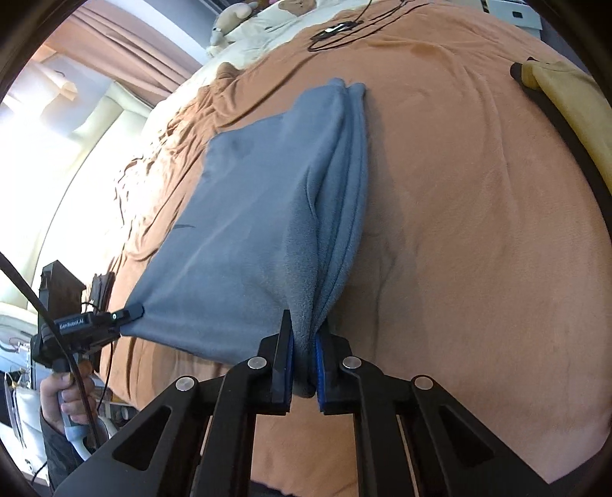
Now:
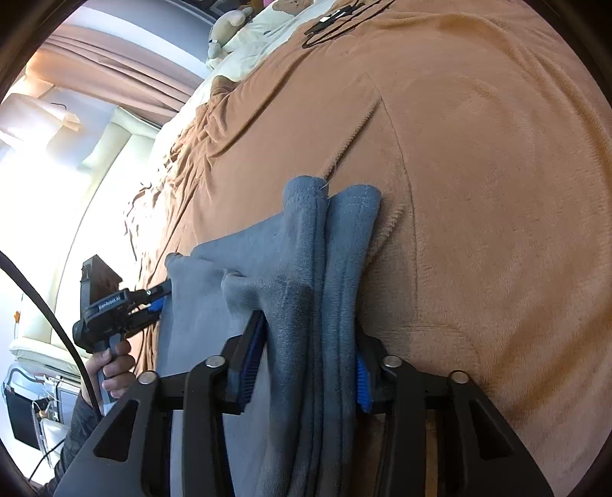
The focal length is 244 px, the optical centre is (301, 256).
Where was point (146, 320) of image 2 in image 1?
moved
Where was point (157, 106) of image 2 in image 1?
[153, 84]
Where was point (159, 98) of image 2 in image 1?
[156, 77]
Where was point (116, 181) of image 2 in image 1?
[105, 152]
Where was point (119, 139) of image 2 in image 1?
[111, 113]
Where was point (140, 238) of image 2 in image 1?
[129, 203]
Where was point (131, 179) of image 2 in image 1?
[118, 152]
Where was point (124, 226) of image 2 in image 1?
[114, 192]
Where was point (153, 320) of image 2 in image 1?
moved
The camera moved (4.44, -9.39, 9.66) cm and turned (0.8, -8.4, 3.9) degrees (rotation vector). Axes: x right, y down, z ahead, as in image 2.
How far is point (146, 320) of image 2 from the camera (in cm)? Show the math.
Same point in image 1: it moved, so can't triangulate
Depth by eye: about 26.4 cm
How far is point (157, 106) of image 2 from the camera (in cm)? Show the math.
Same point in image 1: (153, 84)
Lens distortion: too large to triangulate
Depth by eye: about 119.7 cm
